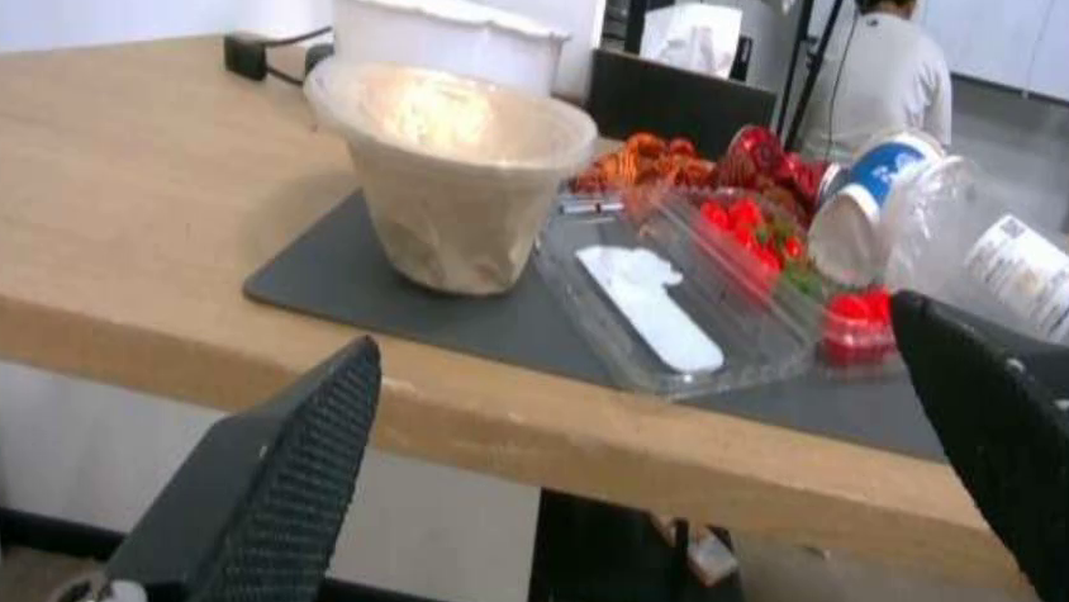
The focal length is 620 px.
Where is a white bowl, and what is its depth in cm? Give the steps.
Position in the image: (416, 28)
Endpoints: (334, 16), (559, 57)
Apparent span = sqrt((559 - 334)**2 + (57 - 16)**2) = 229 px
Real span ~ 18.5 cm
Depth = focal length * real span / apparent span = 620 * 18.5 / 229 = 50.1 cm
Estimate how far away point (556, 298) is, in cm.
32.4
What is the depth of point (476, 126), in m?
0.402
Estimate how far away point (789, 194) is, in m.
0.518
